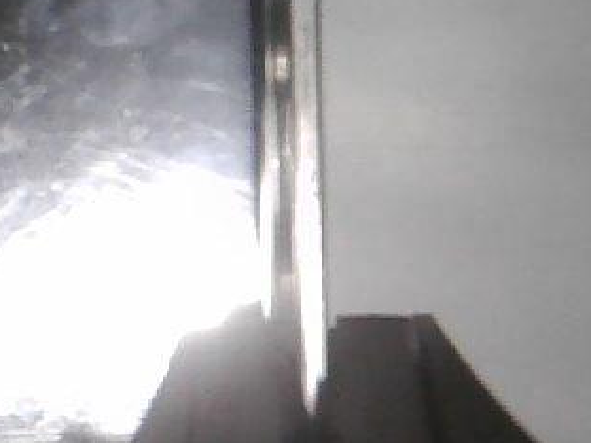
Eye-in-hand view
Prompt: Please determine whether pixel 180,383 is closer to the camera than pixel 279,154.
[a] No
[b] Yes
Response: b

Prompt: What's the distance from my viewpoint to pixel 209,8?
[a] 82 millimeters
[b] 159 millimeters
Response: b

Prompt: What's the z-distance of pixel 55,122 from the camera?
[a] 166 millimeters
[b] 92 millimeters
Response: a

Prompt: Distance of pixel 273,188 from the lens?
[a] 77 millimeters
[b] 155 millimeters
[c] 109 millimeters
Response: b

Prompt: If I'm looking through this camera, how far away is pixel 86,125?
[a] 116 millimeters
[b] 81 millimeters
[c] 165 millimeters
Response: c

